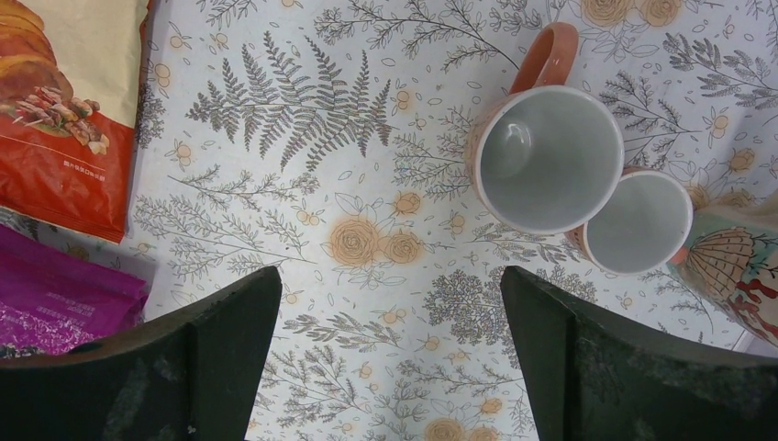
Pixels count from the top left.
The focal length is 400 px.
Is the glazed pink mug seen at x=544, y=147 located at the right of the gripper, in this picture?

yes

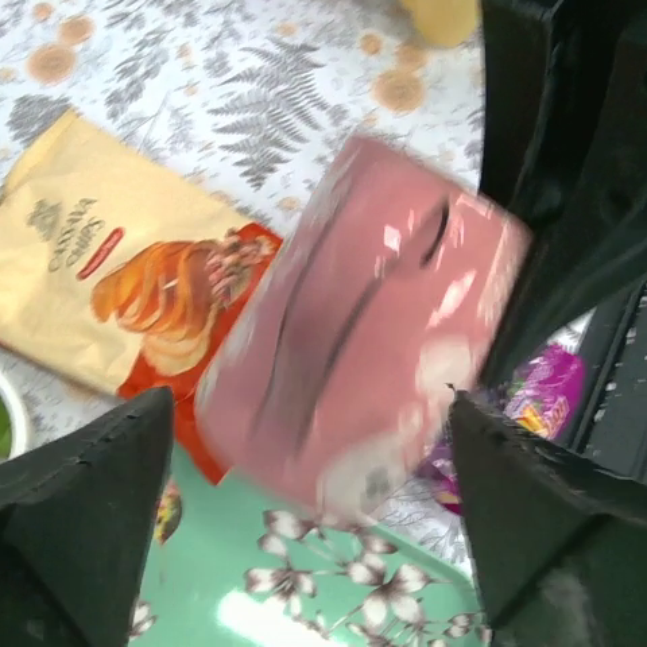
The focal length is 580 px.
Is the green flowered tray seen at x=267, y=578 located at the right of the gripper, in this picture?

no

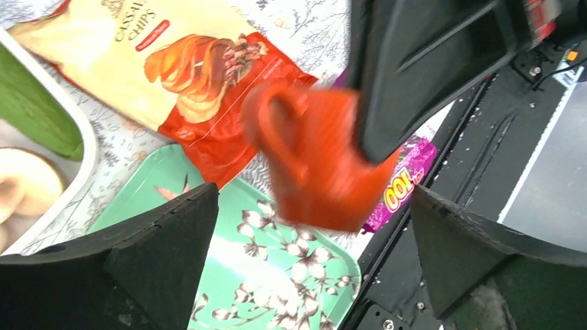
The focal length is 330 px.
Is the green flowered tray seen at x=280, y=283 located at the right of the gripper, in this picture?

no

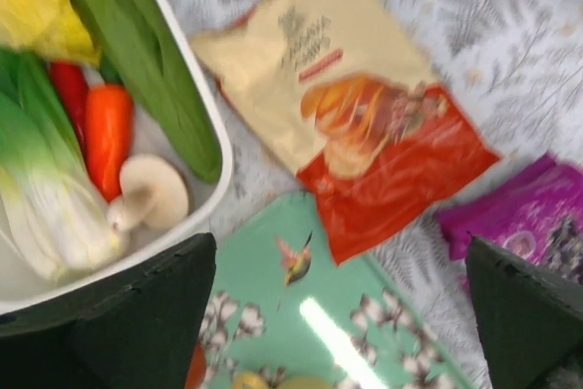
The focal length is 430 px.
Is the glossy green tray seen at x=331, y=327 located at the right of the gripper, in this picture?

no

